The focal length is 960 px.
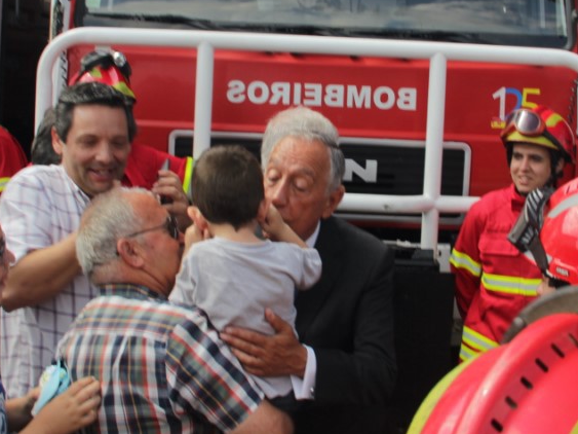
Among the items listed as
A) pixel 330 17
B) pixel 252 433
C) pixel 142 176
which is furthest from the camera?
pixel 330 17

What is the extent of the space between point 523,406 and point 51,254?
4.65 feet

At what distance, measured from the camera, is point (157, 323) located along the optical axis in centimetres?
186

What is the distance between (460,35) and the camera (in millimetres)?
3901

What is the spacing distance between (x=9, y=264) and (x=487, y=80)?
213cm

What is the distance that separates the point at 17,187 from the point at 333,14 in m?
1.89

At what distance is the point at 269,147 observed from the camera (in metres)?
2.39

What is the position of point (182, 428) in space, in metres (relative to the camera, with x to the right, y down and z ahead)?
(-0.21, 0.41, 1.90)

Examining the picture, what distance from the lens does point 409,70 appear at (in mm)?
3689

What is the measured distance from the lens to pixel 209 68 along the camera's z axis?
329cm

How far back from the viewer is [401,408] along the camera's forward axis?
9.38 feet

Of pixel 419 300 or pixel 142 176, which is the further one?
pixel 142 176

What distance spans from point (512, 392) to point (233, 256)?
95cm

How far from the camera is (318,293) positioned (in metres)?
2.35

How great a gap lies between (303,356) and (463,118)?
6.18 feet

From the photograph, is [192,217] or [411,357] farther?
[411,357]

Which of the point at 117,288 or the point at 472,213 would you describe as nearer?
the point at 117,288

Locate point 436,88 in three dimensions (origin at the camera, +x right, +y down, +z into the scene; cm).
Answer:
(50, -43, 318)

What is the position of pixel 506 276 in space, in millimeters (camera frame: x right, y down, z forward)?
(712, 192, 3132)

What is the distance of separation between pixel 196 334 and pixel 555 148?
1.74m

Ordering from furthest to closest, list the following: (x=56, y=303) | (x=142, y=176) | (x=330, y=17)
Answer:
(x=330, y=17), (x=142, y=176), (x=56, y=303)

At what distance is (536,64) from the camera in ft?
10.9

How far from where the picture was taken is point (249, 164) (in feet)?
6.58
